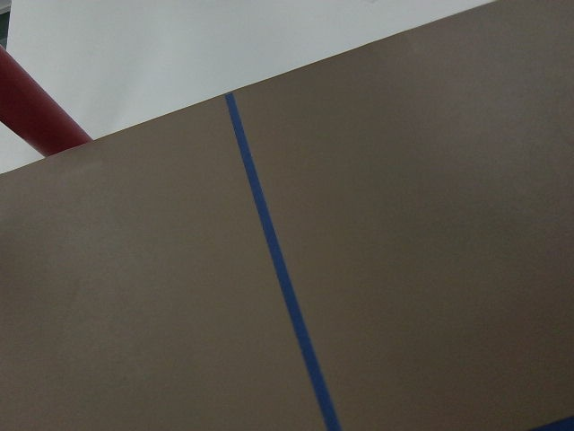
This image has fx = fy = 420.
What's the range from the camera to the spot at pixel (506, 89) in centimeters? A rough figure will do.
42
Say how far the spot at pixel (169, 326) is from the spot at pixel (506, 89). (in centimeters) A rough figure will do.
40
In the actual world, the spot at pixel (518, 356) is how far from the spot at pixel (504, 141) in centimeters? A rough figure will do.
20
